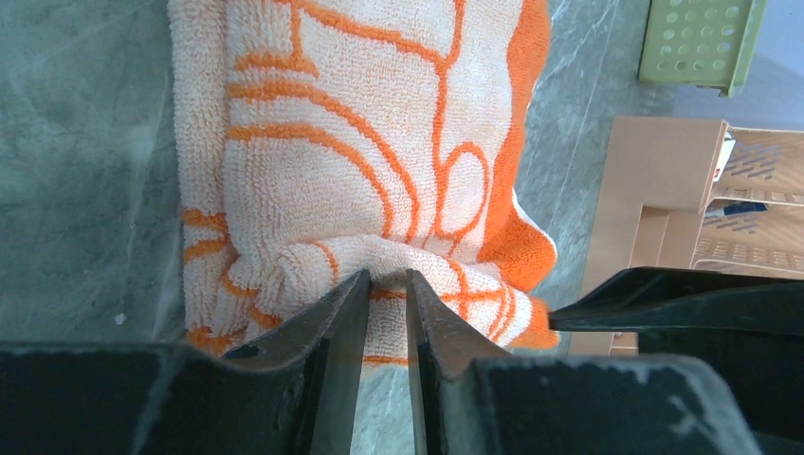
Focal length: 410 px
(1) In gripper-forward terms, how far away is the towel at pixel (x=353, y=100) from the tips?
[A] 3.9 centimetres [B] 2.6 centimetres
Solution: B
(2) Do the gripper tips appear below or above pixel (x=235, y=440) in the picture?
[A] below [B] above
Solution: B
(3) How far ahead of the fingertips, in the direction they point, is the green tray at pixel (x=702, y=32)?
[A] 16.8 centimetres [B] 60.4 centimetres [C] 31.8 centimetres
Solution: C
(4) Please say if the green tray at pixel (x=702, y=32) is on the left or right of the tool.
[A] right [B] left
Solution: A
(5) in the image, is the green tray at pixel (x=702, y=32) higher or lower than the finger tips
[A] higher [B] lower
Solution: A
